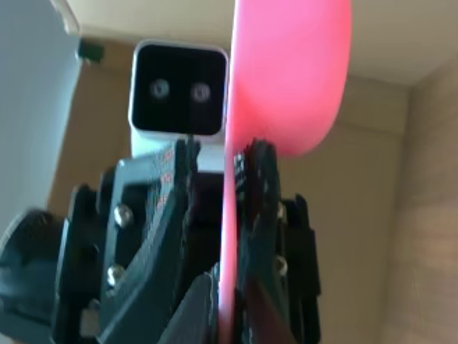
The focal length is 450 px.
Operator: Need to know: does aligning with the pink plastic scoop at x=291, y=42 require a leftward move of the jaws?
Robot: no
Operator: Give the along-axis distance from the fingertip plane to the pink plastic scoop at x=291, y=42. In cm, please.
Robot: 4.4 cm
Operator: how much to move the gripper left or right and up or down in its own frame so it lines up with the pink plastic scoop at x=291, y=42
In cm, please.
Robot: 1.6 cm right, then 4.3 cm up
